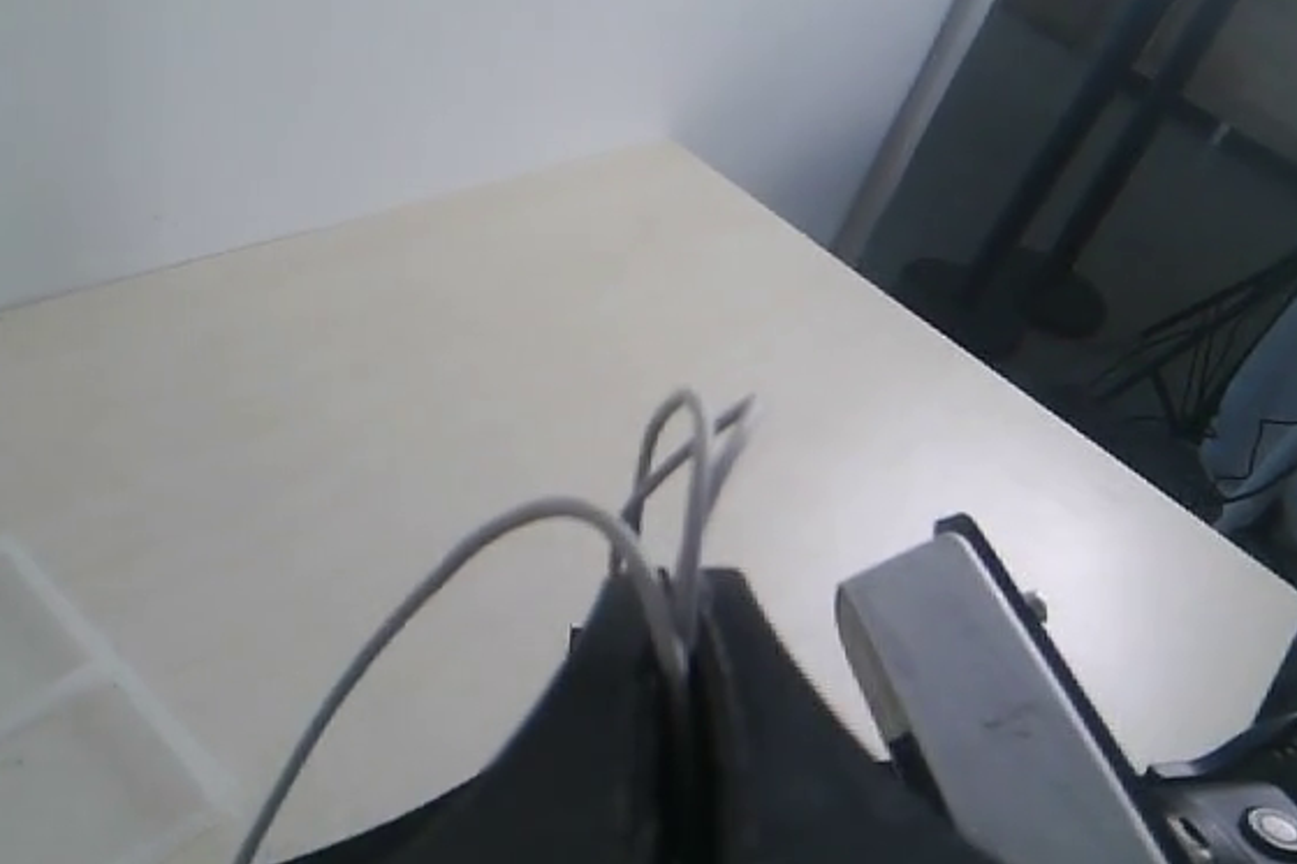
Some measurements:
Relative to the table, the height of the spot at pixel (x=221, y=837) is 0.000m.
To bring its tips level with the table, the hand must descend 0.412m.
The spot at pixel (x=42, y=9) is 0.196m above the table.
